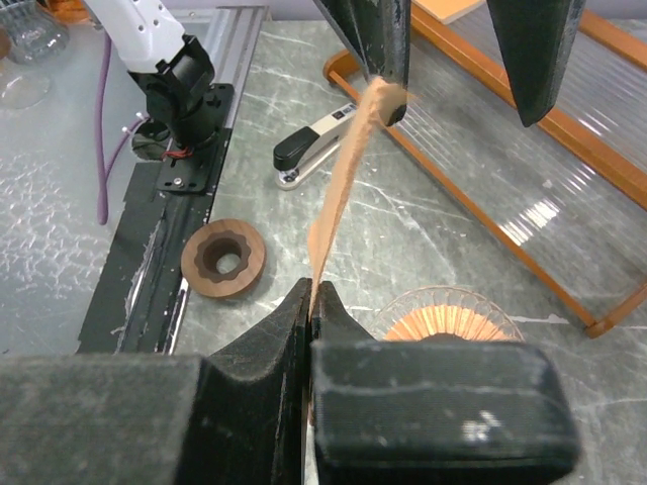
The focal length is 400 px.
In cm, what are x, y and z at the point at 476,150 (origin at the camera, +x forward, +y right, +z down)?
(53.8, 19.8, -12.2)

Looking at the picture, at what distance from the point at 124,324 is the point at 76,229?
0.164 metres

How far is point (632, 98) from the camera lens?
55.8 cm

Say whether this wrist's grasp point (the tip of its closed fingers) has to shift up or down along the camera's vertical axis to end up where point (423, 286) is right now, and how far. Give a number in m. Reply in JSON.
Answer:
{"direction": "down", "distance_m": 0.037}

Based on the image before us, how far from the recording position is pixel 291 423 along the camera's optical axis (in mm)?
66

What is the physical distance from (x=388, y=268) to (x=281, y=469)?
0.409 meters

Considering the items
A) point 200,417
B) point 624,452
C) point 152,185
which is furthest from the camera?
point 152,185

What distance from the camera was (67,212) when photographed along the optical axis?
54.0 centimetres

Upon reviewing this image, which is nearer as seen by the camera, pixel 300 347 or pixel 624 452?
pixel 300 347

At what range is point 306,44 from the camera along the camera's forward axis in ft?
2.160

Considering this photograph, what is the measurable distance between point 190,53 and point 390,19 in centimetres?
40.2

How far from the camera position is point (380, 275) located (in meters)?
0.469

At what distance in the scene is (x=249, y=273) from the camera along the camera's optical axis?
1.487 ft

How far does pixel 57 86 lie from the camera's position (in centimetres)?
65.7

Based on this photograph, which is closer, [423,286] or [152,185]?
[423,286]

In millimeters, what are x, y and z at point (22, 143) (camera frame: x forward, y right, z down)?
(603, -473, -147)

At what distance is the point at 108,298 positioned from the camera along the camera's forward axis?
476mm

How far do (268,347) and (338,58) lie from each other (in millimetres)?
577

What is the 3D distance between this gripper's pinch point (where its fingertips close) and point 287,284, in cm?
32.9

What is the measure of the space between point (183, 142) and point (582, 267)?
52.8 cm

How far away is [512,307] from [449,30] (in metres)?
0.306

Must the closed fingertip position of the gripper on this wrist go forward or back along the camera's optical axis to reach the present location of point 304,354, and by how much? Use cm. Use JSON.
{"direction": "back", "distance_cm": 6.9}

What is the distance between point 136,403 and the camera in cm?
3.1

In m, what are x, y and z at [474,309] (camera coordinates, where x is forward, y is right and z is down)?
(0.442, 0.160, 0.078)

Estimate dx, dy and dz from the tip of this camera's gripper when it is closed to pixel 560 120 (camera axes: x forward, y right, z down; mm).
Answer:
(205, 210, -124)

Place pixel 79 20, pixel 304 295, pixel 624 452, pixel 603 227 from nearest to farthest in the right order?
pixel 304 295 < pixel 624 452 < pixel 603 227 < pixel 79 20
